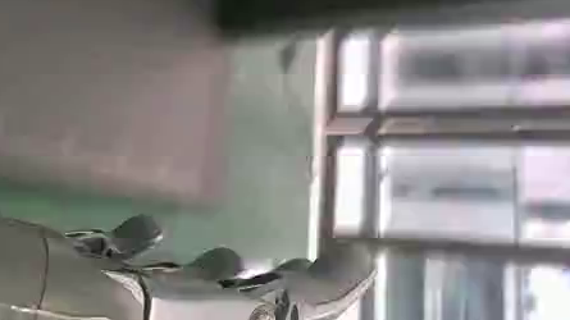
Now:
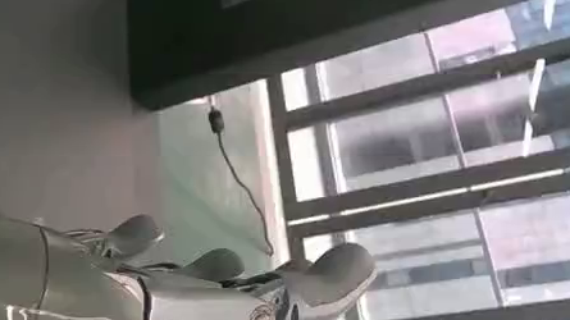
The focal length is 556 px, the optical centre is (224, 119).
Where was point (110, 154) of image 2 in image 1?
[187, 91]
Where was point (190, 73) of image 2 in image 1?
[273, 20]
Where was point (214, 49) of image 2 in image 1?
out of view
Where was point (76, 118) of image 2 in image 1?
[161, 57]
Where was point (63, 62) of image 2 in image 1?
[154, 0]
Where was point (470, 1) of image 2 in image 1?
out of view
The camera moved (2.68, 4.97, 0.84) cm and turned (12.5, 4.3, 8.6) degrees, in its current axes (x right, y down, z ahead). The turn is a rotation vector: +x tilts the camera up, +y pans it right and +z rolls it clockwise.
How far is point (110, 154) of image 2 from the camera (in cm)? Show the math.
Match in image 1: (187, 91)
Lens distortion: small
Without the rotation = (187, 91) rotated by (-12.5, -4.3, -8.6) degrees = (149, 222)
Parallax in y = 222 - 154 = 68 px
Pixels from centre = 222 - 119 = 103 px
Depth = (focal length · move down - pixels from centre · move ahead) / parallax = (556 · 4.97 - 103 · 0.84) / 68 = (2763.32 - 86.52) / 68 = 2676.8 / 68 = 39.4 cm
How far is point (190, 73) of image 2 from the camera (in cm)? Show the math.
Match in image 1: (273, 20)
Lens distortion: small
Without the rotation = (273, 20) rotated by (-12.5, -4.3, -8.6) degrees = (225, 139)
Parallax in y = 139 - 73 = 66 px
Pixels from centre = 139 - 119 = 20 px
Depth = (focal length · move down - pixels from centre · move ahead) / parallax = (556 · 4.97 - 20 · 0.84) / 66 = (2763.32 - 16.8) / 66 = 2746.52 / 66 = 41.6 cm
